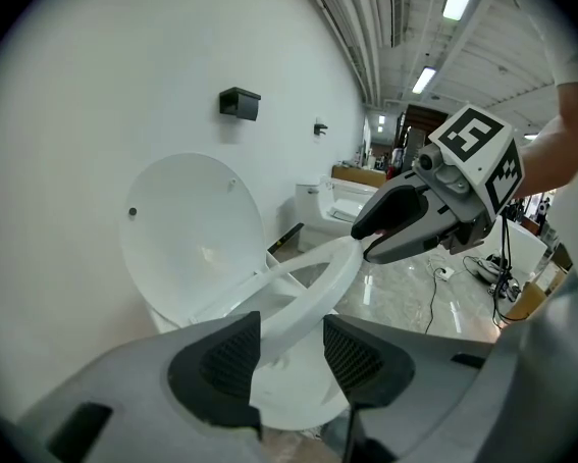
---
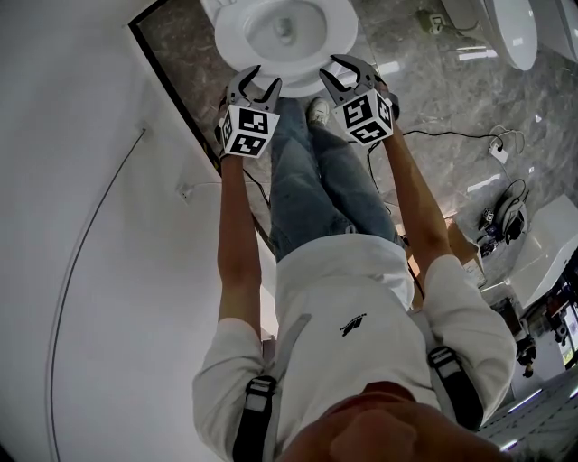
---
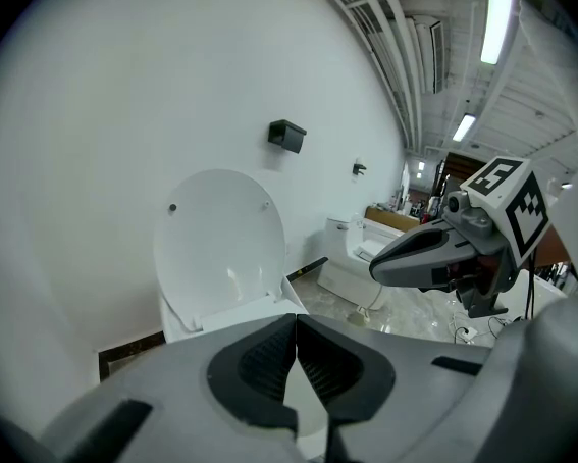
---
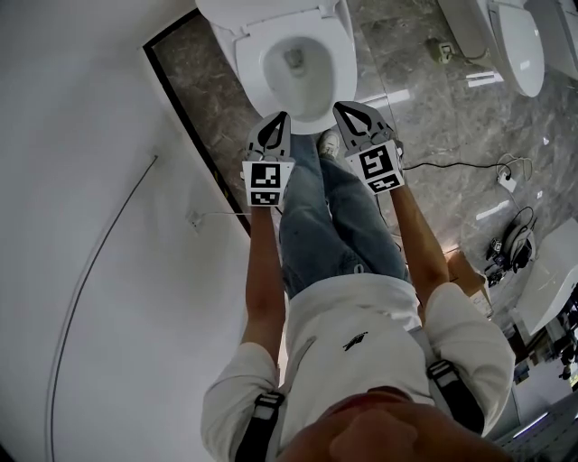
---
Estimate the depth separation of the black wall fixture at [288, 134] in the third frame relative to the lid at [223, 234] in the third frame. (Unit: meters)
0.29 metres
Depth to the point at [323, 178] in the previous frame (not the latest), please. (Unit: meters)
1.21 metres
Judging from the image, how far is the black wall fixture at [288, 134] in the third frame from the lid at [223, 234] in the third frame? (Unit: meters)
0.59 metres
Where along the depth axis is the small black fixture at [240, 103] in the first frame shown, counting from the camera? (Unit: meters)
0.55 metres
